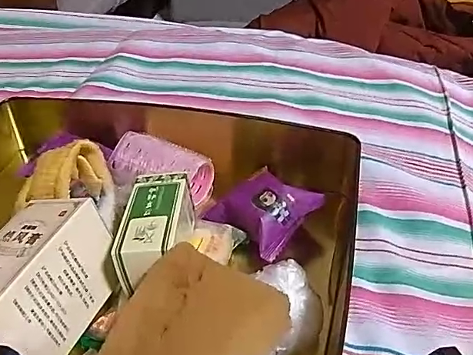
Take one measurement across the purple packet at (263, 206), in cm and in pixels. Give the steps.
Actual span ≈ 4.6 cm
Opposite edges: (234, 186), (296, 230)
Span in pixels = √((296 − 234)² + (230 − 186)²) = 76 px
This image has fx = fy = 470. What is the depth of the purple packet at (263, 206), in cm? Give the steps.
Distance from the camera = focal length × actual span ÷ span in pixels = 470 × 4.6 ÷ 76 = 28.4 cm
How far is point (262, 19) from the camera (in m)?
0.60
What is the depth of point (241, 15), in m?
0.98
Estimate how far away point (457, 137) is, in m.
0.36
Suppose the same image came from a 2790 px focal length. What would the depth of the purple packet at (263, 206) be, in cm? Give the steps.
Distance from the camera = focal length × actual span ÷ span in pixels = 2790 × 4.6 ÷ 76 = 168.9 cm
